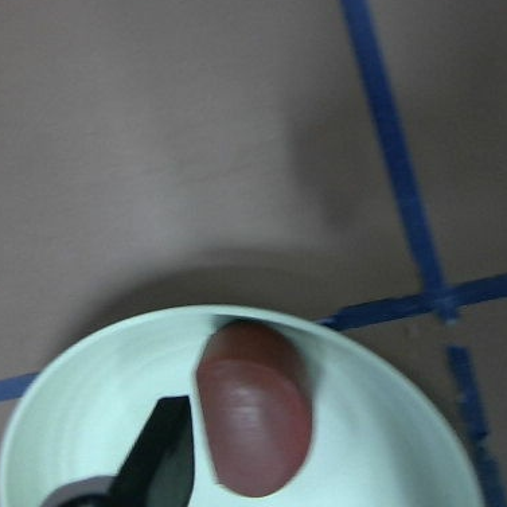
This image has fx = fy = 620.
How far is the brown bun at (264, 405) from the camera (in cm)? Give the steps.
True size ≈ 3.9 cm
Opposite edges: (203, 418), (311, 396)
Apparent size = √((311 - 203)² + (418 - 396)²) = 110 px
Depth = focal length × true size / apparent size = 620 × 3.9 / 110 = 22.0 cm
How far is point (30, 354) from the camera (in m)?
0.26
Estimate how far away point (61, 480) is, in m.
0.26
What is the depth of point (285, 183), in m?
0.23
